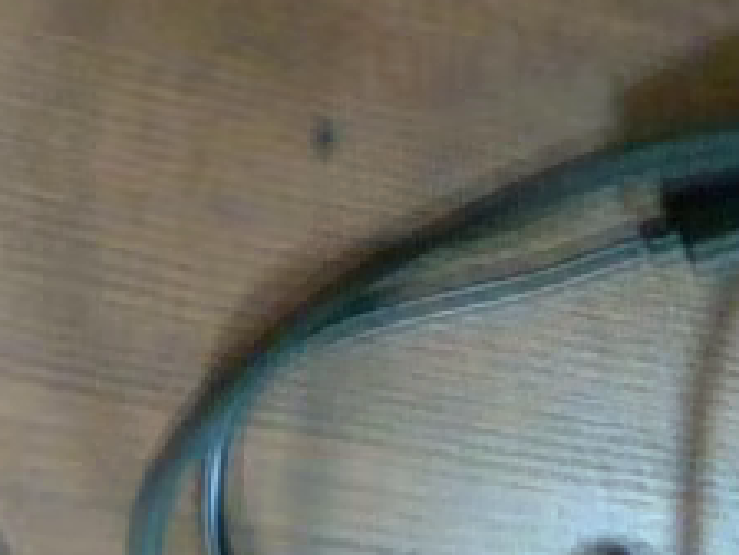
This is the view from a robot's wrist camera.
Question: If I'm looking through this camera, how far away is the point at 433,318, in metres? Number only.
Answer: 0.142

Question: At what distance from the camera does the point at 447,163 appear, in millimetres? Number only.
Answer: 134

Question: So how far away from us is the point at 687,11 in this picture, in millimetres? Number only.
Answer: 130

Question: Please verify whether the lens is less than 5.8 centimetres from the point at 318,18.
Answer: Nope.

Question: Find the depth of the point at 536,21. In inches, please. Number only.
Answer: 5.1

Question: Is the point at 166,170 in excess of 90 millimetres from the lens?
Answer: Yep.

